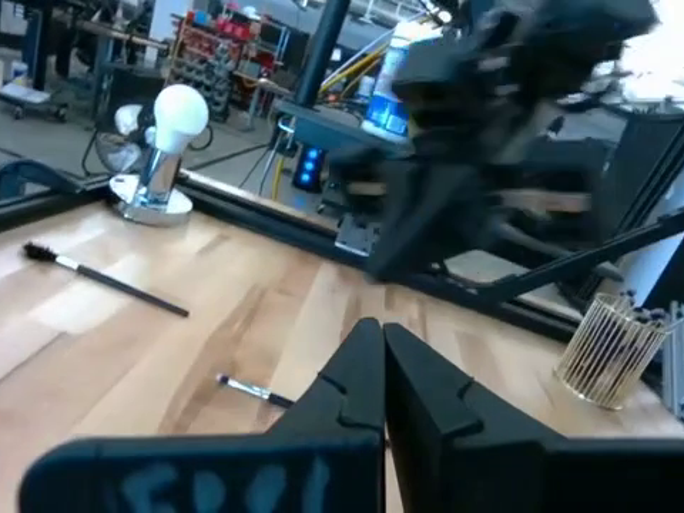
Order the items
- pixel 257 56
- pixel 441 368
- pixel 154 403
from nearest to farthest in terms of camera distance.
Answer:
pixel 441 368 → pixel 154 403 → pixel 257 56

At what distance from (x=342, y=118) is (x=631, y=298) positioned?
678mm

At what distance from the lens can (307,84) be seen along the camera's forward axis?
3.204 ft

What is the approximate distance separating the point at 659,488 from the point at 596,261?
0.631 meters

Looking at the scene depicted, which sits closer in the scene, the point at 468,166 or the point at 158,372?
the point at 468,166

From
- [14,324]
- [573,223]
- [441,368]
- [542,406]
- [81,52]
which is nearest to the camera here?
[441,368]

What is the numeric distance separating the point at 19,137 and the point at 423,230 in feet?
12.252

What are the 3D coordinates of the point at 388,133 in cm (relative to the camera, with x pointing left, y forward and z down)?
(-9.1, 90.5, -24.1)

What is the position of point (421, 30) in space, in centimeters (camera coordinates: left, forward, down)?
(-14.4, 83.6, -41.0)

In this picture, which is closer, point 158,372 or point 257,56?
point 158,372

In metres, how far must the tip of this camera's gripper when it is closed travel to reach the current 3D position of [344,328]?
0.354

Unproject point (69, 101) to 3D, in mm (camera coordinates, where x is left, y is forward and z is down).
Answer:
(2210, 3731, -1252)

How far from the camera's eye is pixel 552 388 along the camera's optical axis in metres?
0.489

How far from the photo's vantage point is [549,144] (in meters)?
0.258

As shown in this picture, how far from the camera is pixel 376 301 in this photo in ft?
1.799

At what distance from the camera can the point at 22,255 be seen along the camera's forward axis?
0.383m

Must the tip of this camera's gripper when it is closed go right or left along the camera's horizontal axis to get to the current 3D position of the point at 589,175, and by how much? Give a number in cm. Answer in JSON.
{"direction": "right", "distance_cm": 12.0}

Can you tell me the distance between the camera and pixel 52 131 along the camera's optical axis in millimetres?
3461

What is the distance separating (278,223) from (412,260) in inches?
15.66

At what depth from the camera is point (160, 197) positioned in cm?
55.0

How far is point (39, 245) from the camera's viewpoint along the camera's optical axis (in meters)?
0.392

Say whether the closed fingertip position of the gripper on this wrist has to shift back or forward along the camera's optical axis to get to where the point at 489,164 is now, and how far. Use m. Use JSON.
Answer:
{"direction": "forward", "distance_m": 0.154}

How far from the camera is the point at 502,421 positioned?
0.062 m

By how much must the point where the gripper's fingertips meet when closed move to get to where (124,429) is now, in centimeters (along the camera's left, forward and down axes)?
(13.4, 15.1, 7.8)

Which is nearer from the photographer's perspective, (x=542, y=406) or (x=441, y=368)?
(x=441, y=368)

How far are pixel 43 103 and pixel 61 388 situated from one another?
13.326 feet

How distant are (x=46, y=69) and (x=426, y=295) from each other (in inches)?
162.99
